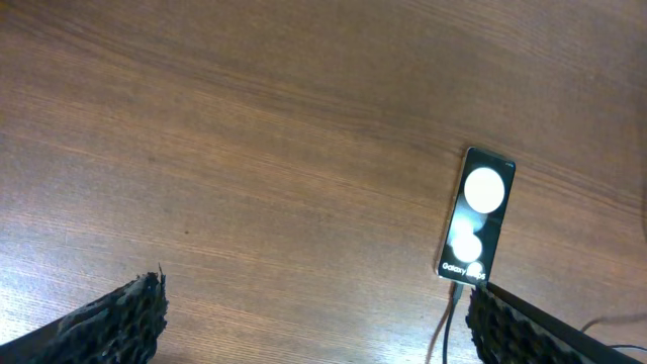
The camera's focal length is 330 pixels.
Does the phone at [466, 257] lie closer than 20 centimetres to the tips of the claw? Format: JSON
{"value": false}
